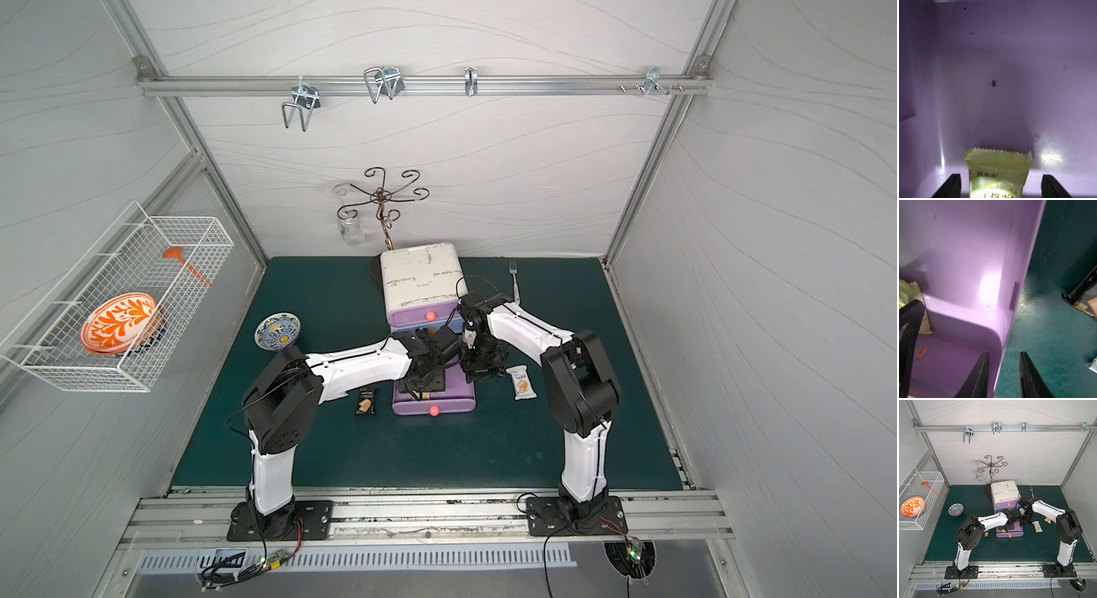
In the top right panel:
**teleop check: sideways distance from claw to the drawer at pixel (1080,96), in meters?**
right by 0.062 m

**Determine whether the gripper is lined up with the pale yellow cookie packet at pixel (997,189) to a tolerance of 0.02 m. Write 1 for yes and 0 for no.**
1

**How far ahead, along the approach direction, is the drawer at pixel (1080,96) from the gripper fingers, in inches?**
around 1.4 in

